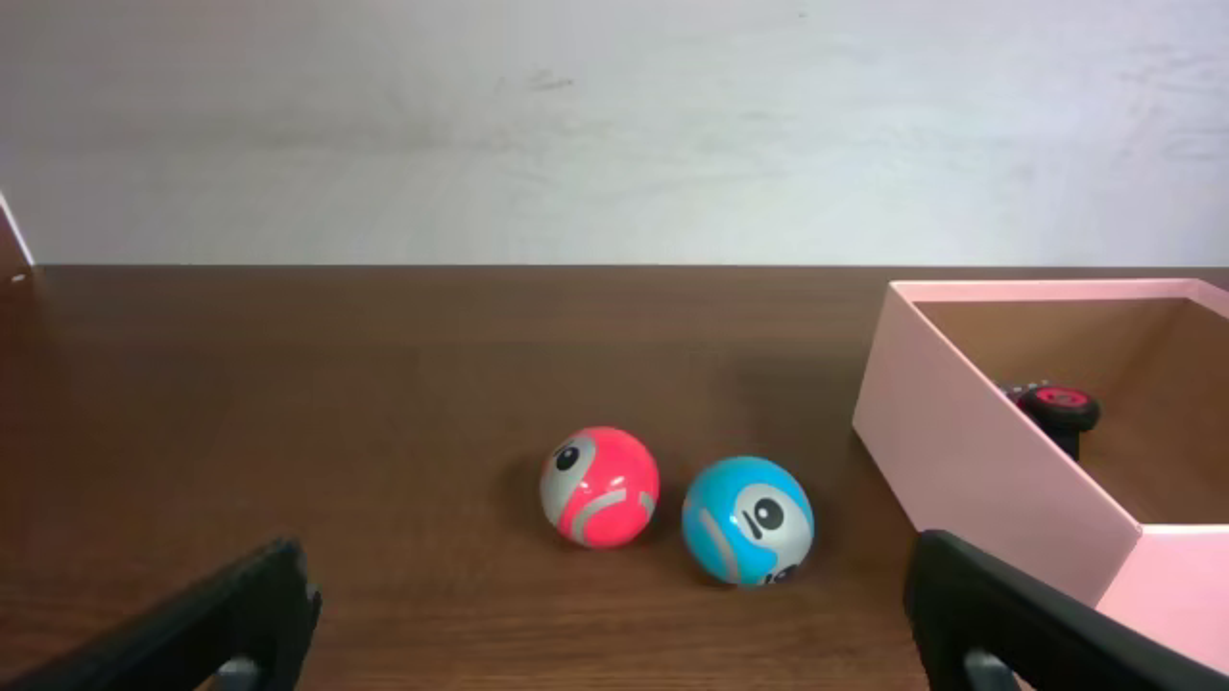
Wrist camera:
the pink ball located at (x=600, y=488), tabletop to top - 2 in
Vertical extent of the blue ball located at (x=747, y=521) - 2 in
